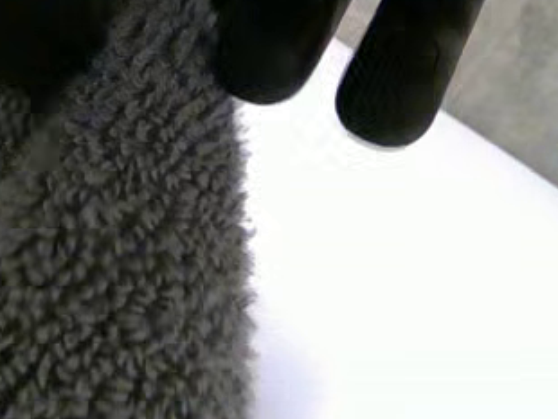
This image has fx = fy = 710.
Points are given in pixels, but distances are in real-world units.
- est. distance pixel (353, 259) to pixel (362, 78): 31.3 centimeters
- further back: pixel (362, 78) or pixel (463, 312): pixel (463, 312)
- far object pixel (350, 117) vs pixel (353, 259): pixel (353, 259)
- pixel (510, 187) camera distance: 60.9 centimeters
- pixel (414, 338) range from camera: 37.8 centimeters
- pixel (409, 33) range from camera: 11.1 centimeters
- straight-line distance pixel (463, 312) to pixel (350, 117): 32.6 centimeters
